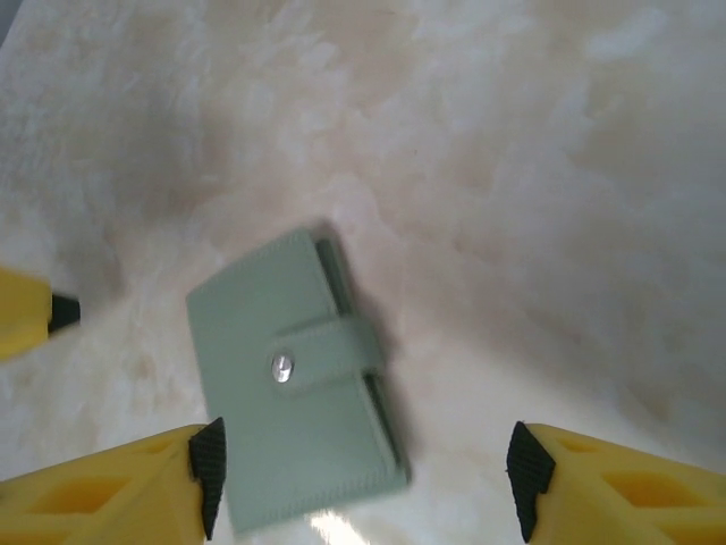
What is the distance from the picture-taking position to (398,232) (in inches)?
7.10

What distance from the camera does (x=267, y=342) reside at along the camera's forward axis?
182 millimetres

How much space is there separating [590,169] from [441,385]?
0.297ft

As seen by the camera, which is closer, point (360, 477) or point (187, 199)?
point (360, 477)

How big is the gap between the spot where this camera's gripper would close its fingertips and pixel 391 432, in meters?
0.07

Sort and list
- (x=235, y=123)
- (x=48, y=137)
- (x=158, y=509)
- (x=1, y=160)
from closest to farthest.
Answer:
(x=158, y=509), (x=235, y=123), (x=48, y=137), (x=1, y=160)

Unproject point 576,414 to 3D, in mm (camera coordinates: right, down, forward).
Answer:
(67, 43, 139)

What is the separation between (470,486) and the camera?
0.490ft

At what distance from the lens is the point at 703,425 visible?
0.406 ft

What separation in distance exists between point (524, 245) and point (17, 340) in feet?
0.77

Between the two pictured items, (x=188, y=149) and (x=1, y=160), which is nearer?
(x=188, y=149)

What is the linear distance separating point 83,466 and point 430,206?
0.14m

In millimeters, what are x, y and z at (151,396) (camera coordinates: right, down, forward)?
(-110, 62, 229)

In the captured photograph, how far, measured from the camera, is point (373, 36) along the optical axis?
0.21 metres

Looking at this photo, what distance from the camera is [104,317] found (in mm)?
261

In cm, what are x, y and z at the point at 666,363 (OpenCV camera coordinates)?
(9.0, 2.6, 13.1)

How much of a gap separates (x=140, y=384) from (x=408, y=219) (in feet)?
0.55

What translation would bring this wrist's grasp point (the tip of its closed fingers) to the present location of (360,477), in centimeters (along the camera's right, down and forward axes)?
(-0.2, 3.6, 6.6)

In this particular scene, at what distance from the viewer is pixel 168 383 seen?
0.23 metres

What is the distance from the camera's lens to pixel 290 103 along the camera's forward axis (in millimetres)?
223

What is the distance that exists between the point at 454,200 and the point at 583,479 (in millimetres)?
121

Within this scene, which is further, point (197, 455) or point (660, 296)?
point (660, 296)

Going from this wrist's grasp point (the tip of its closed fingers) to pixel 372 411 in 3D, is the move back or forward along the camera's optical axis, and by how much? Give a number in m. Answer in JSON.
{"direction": "forward", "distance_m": 0.067}

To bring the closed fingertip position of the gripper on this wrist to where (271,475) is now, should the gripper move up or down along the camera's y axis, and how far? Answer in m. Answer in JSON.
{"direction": "down", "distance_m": 0.040}

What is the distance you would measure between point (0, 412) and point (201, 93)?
247 mm

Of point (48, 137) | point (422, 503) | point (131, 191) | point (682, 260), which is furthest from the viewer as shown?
point (48, 137)

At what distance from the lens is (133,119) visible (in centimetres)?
28.7
